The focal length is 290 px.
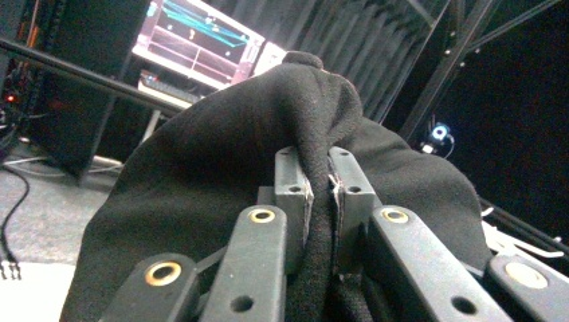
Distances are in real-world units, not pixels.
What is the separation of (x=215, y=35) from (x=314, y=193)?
1.496m

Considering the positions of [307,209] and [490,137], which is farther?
[490,137]

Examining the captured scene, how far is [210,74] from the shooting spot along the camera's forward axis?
146.6cm

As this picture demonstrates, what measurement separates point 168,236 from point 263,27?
6.000ft

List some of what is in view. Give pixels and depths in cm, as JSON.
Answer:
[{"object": "lit screen", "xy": [195, 40], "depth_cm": 136.8}]

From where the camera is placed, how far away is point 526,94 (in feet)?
4.626

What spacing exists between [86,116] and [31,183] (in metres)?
0.421

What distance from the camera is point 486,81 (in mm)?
1492

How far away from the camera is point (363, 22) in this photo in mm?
2019

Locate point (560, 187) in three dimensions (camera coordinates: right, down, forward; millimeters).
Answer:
(1260, 121, 1312)

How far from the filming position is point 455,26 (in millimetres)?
1375

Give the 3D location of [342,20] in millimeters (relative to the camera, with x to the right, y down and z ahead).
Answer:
(407, -952, 1969)

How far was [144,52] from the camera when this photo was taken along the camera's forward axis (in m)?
1.281

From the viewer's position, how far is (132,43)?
1.189 metres

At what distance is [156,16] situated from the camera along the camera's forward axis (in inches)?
49.01

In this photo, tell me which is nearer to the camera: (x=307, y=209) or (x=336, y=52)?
(x=307, y=209)

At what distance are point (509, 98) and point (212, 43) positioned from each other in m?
1.501

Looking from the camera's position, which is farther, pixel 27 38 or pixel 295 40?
pixel 295 40
